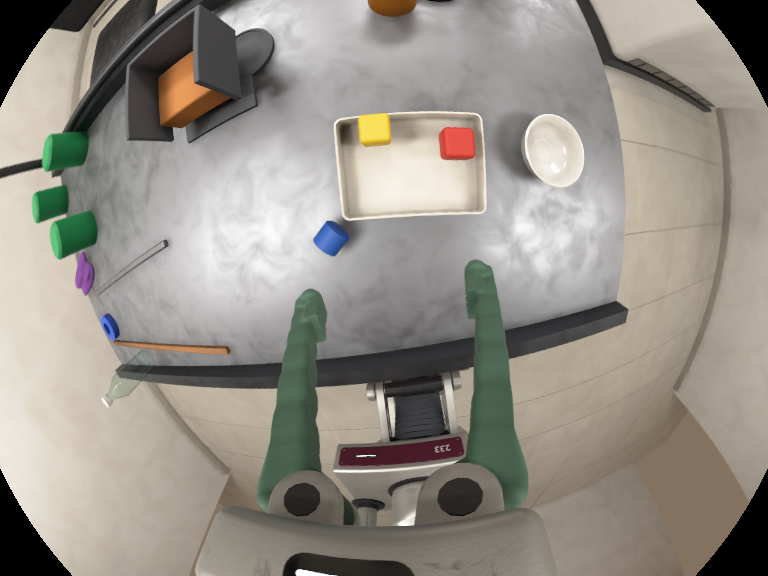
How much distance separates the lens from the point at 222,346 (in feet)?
1.401

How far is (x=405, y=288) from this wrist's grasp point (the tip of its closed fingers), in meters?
0.197

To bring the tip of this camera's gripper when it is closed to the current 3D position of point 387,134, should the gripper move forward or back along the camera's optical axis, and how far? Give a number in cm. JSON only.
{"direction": "forward", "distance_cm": 6.2}

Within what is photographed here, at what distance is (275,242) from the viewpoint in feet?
1.144

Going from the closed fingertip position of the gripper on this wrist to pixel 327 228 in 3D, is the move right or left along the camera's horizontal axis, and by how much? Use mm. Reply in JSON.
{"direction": "left", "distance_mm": 76}

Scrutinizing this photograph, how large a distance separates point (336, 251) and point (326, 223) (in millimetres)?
38

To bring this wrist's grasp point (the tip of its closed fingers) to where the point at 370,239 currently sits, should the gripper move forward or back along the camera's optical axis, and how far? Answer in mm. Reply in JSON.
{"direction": "forward", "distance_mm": 170}

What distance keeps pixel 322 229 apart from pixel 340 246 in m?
0.032

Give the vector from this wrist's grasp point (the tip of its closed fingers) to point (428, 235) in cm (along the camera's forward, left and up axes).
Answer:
(16.4, -5.4, 7.3)

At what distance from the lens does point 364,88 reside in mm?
262

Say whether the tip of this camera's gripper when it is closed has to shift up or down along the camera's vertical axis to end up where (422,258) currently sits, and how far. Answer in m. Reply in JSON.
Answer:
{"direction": "up", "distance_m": 0.043}

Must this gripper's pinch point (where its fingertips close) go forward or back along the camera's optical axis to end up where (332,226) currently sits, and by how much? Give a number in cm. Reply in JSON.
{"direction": "forward", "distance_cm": 13.2}

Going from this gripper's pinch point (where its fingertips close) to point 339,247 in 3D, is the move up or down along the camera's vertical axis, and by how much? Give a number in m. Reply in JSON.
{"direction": "up", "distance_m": 0.053}

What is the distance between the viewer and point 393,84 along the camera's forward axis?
258 mm

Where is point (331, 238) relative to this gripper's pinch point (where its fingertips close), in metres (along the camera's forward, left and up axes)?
(0.133, 0.071, 0.062)

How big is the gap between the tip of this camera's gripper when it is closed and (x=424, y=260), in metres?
0.189

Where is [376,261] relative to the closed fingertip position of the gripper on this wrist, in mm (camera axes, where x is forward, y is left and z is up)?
(182, 17, 38)

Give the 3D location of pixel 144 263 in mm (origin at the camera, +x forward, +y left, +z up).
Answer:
(370, 505, 52)

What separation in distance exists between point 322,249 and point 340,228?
36mm

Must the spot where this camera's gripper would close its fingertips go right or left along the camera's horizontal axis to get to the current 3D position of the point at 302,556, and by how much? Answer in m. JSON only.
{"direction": "left", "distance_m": 0.018}
